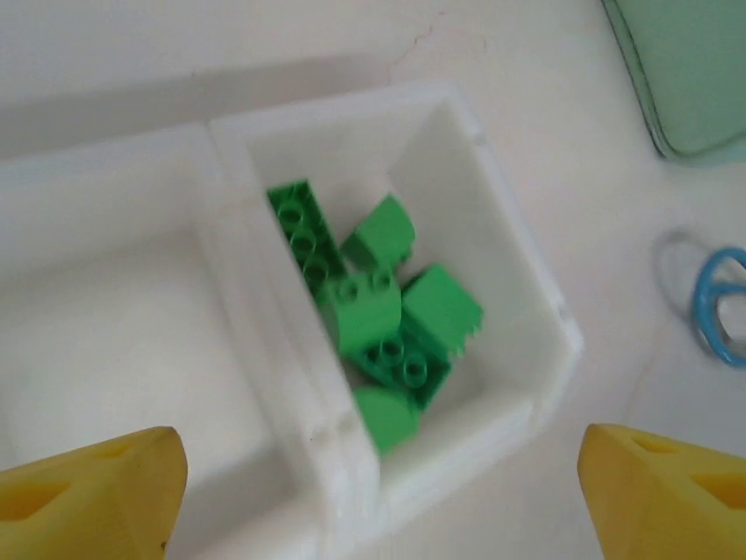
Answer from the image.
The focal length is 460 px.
the green lego at pixel (379, 244) distance along gripper axis: 14.8 cm
the small green rounded plastic brick at pixel (392, 419) lateral position vs fingertips: right 0.6 cm
the small green rounded plastic brick at pixel (392, 419) z-depth: 21.0 cm
